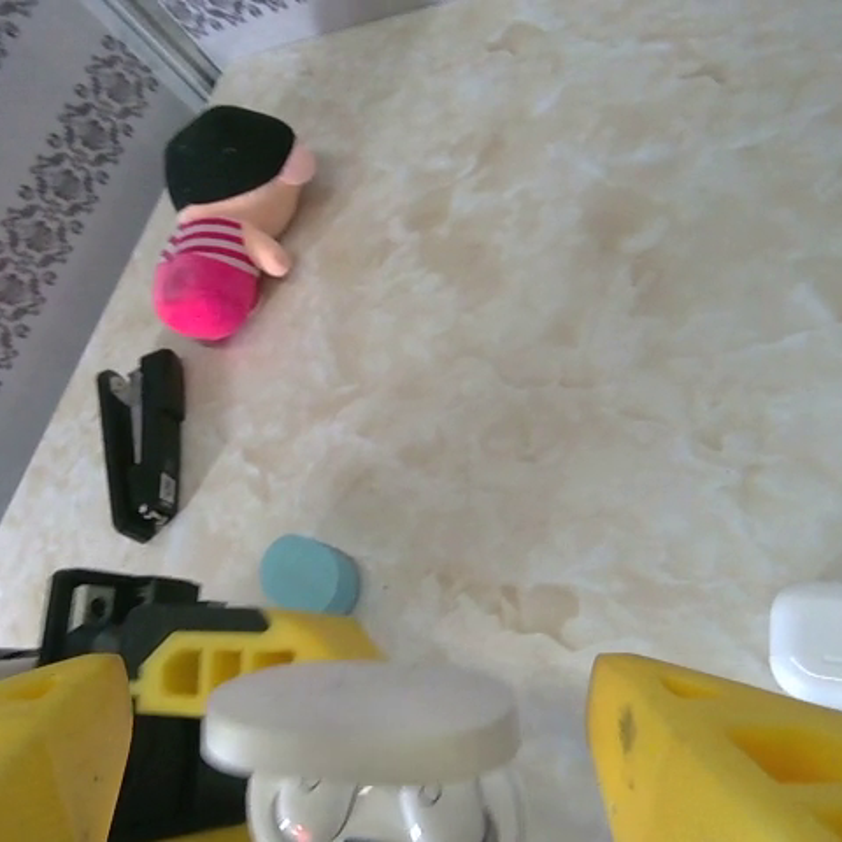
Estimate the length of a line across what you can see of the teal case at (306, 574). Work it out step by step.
True size ≈ 6.2 cm
Opposite edges: (259, 565), (361, 586)
Apparent size = √((361 − 259)² + (586 − 565)²) = 104 px
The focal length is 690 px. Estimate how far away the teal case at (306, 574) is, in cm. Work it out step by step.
Distance from the camera = focal length × true size ÷ apparent size = 690 × 6.2 ÷ 104 = 41.1 cm
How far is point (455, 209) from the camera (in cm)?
45.7
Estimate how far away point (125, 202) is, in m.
0.737
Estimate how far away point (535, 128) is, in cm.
44.2
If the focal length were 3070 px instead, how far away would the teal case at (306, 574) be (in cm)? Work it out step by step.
Distance from the camera = focal length × true size ÷ apparent size = 3070 × 6.2 ÷ 104 = 183.0 cm
